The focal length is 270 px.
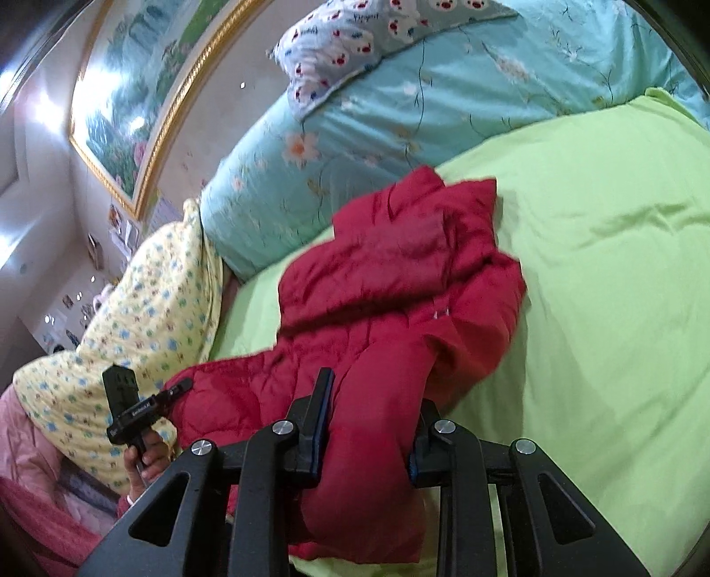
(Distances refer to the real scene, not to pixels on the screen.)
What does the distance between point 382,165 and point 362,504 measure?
0.65m

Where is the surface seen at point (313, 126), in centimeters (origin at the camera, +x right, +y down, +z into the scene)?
(-10.8, -41.5, 53.8)

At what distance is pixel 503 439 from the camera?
0.587 feet

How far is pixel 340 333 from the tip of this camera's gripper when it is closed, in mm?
281

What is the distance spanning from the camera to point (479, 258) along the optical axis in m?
0.30

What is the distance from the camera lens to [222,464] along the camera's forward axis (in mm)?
65

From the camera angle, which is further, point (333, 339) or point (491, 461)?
point (333, 339)

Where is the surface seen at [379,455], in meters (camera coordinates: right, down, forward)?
(0.006, 0.045, 0.072)

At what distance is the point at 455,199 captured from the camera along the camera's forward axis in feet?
1.14

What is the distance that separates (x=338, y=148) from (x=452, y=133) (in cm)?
26.4

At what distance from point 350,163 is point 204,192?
2.183ft

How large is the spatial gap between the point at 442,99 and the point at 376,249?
1.258 ft

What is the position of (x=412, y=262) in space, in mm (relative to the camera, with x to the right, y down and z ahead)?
(68, -54, 347)

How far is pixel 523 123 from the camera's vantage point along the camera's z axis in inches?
15.89

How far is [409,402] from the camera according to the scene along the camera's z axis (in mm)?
88

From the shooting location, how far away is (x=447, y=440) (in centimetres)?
7.2

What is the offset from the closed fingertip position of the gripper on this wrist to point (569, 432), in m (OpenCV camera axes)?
(0.153, 0.058, 0.010)

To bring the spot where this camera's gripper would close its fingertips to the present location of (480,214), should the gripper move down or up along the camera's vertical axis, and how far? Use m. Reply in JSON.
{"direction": "up", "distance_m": 0.158}

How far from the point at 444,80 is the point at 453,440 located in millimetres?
635

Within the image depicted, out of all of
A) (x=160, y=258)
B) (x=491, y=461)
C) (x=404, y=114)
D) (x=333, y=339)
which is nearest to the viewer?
(x=491, y=461)

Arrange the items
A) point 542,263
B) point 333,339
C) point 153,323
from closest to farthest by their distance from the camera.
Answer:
1. point 542,263
2. point 333,339
3. point 153,323

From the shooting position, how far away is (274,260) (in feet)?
2.94

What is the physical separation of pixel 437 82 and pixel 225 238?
2.688 ft

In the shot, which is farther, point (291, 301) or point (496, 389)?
point (291, 301)

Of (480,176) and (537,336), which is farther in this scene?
(480,176)

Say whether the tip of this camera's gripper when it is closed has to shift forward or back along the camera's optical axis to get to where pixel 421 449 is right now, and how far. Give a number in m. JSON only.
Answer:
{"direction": "back", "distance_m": 0.054}

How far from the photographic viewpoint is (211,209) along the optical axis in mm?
821
